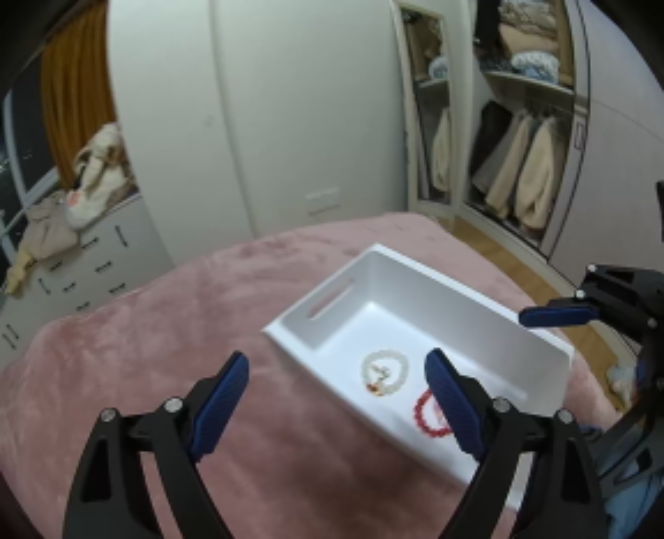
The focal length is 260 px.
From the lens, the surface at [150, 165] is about six hundred fifty-three millimetres away.
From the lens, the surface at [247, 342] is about three hundred thirty-three millimetres away.
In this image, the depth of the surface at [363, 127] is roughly one thousand thirty-eight millimetres.
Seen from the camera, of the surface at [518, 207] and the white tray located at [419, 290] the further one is the surface at [518, 207].
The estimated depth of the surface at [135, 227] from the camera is nine hundred ninety-seven millimetres.
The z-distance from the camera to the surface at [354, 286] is three hundred thirty-two millimetres.
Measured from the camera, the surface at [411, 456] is two hundred seventeen millimetres away.
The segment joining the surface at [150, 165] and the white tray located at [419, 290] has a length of nine hundred forty millimetres.
